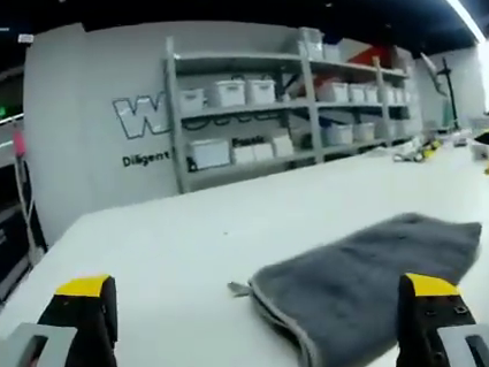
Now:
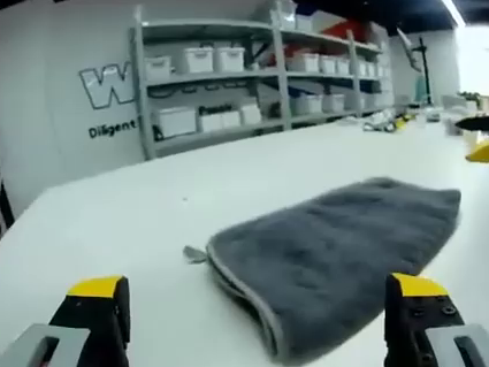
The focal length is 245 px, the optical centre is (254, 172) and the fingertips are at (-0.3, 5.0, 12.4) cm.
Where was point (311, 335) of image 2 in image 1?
[343, 357]
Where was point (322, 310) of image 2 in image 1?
[354, 336]
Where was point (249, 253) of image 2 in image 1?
[289, 288]
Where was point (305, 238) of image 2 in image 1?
[340, 274]
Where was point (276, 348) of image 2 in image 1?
out of view
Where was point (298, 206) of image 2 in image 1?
[333, 244]
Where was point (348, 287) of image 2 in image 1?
[377, 316]
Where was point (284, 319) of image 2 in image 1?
[319, 344]
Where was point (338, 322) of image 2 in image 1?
[367, 346]
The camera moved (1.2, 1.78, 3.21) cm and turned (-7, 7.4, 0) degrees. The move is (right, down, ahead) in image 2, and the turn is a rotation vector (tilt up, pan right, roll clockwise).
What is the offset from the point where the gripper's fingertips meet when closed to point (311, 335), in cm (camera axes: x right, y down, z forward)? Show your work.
Same point in image 1: (343, 357)
Lens distortion: too large to triangulate
Estimated depth ≈ 13.8 cm
Right of the camera ≈ 3.9 cm
Down from the camera ≈ 11.2 cm
From the fingertips = (right, down, depth) − fingertips = (3.9, 11.2, 13.8) − (-0.3, 5.0, 12.4) = (4.2, 6.2, 1.4) cm
If I closed now, would that point be between the fingertips? no
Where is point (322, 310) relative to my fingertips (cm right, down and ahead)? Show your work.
Same point in image 1: (354, 336)
Lens distortion: too large to triangulate
Estimated depth ≈ 15.3 cm
Right of the camera ≈ 5.0 cm
Down from the camera ≈ 10.0 cm
From the fingertips = (right, down, depth) − fingertips = (5.0, 10.0, 15.3) − (-0.3, 5.0, 12.4) = (5.3, 5.0, 2.9) cm
If I closed now, would that point be between the fingertips? no
